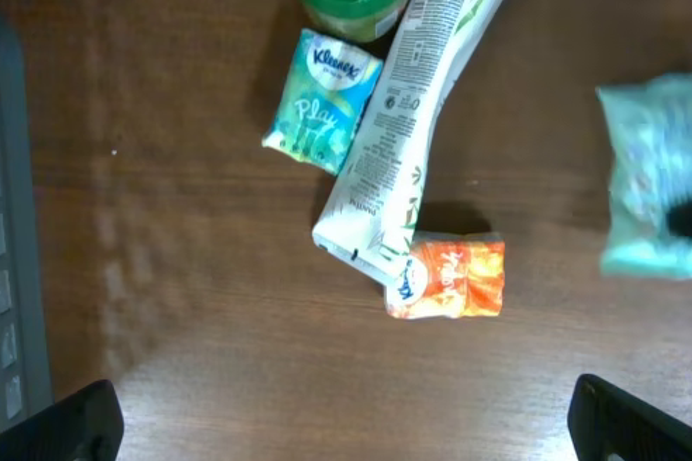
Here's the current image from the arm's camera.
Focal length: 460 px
vertical error from the tool axis to the white tube located at (398, 144), wrist view = Up 0.3 inches.
hand lateral shift for the blue-green Kleenex pack located at (324, 97) = Left 0.6 inches.
jaw tips to the mint-green packet located at (665, 172) forward along the gripper's pointing direction = 6.9 inches.
end effector lateral offset to the mint-green packet located at (665, 172) = Right 7.0 inches.
the blue-green Kleenex pack located at (324, 97) vertical displacement from fingertip boresight, wrist camera = Up 1.2 inches.
the orange packet located at (450, 278) separation from fingertips = 8.1 inches.
lateral correction for the white tube located at (398, 144) = Right.
the blue-green Kleenex pack located at (324, 97) depth along approach from the gripper tips = 8.2 inches.
